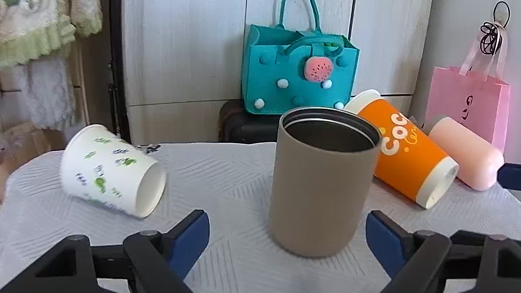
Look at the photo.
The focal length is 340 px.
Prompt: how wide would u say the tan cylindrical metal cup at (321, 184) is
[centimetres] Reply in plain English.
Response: In reality, the tan cylindrical metal cup at (321, 184) is 7.0 cm wide.

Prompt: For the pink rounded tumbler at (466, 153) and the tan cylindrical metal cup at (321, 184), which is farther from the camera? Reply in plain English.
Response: Comparing the tan cylindrical metal cup at (321, 184) and the pink rounded tumbler at (466, 153), the more distant object is the pink rounded tumbler.

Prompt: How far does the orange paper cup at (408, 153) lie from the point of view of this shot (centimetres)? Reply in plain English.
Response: The distance between the lens and the orange paper cup at (408, 153) is 32.3 cm.

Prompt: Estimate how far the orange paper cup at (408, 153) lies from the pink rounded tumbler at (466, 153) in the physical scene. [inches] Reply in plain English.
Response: In the real scene, the pink rounded tumbler at (466, 153) and the orange paper cup at (408, 153) are separated by 4.1 in, point to point.

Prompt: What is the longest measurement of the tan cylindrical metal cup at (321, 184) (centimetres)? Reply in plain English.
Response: The physical length of the tan cylindrical metal cup at (321, 184) comes to roughly 11.8 cm.

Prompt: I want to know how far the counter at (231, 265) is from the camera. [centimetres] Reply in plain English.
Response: Relative to the camera, the counter at (231, 265) sits at a depth of 24.0 cm.

